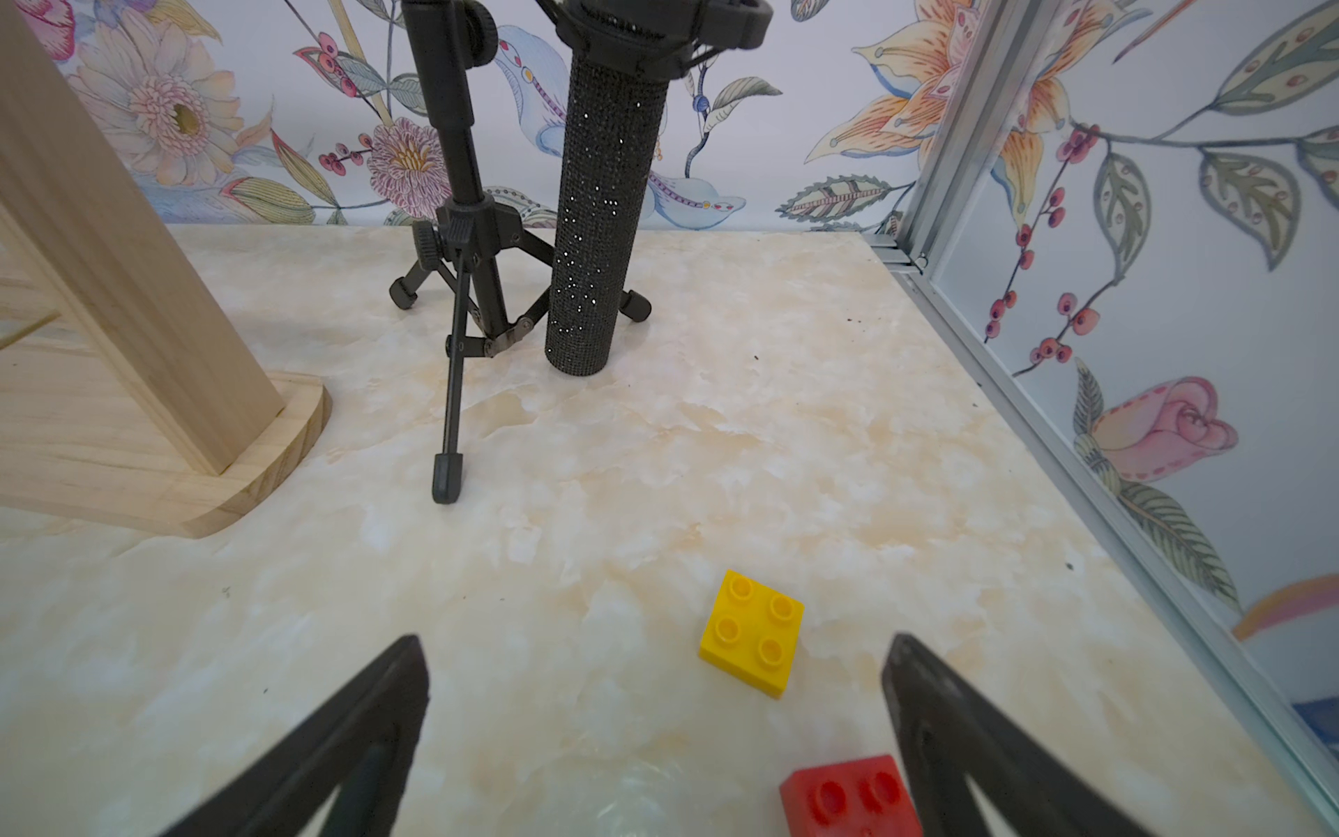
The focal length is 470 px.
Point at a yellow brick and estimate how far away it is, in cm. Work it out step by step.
Position in the image: (750, 635)
Opposite edges: (734, 675), (774, 590)
Apparent size = √((774 − 734)² + (675 − 590)²) = 94 px
True size ≈ 3.4 cm
Depth = focal length × true size / apparent size = 470 × 3.4 / 94 = 17.0 cm
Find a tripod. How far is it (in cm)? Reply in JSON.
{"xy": [453, 30], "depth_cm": 17.9}
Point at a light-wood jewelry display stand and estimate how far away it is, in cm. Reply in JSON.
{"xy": [118, 463], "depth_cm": 21.1}
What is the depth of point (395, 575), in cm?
19.5
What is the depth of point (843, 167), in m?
0.430
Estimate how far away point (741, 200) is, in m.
0.444
